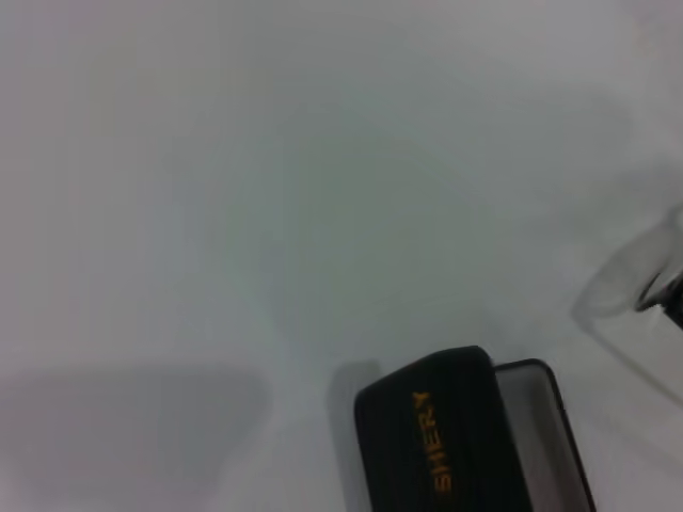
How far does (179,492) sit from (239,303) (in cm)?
8.0

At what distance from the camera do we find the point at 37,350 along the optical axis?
27.8cm

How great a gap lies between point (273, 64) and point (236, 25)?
0.03 meters

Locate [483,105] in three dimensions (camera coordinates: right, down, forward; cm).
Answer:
(7.4, -7.6, 32.2)

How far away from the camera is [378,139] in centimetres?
31.4

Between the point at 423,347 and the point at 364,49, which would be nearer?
the point at 423,347

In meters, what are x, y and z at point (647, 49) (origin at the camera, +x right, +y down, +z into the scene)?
(0.158, -0.106, 0.332)

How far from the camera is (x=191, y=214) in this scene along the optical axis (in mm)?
299

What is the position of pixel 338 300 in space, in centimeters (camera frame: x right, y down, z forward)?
(0.2, 1.8, 28.5)

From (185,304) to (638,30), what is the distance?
265 mm

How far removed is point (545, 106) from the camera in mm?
321

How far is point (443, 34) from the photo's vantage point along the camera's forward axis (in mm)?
336

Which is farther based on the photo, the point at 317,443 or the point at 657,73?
the point at 657,73

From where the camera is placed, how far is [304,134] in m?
0.32

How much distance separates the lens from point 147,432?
26.6 cm

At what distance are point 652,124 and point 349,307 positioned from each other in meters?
0.17

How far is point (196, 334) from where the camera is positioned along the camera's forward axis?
0.918ft

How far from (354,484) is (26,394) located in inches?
5.52

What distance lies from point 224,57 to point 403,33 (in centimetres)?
9.2

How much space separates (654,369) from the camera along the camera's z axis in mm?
276
